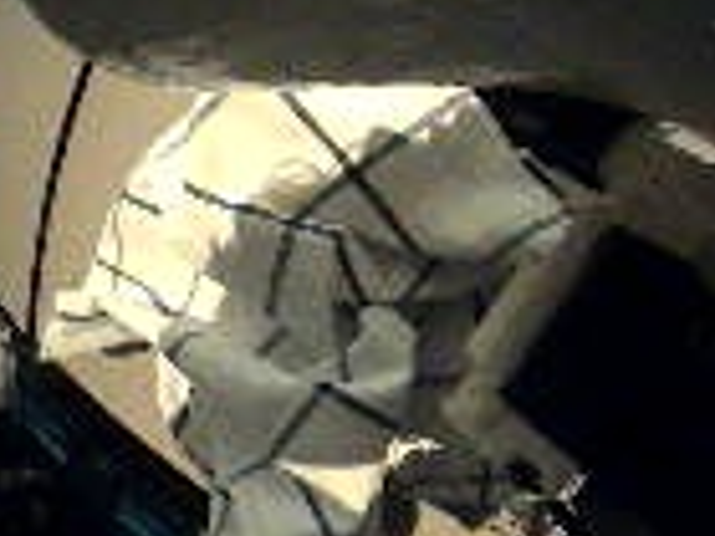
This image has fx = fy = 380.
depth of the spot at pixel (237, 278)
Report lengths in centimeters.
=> About 15.2 centimeters from the camera.
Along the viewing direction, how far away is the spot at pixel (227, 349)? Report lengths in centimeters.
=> Approximately 14.6 centimeters.
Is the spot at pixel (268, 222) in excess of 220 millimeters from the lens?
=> no
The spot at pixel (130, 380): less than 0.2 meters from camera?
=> no
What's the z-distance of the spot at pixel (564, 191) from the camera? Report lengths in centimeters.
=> I'd estimate 12.8 centimeters.
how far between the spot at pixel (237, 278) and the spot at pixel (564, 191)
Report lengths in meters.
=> I get 0.127 meters.
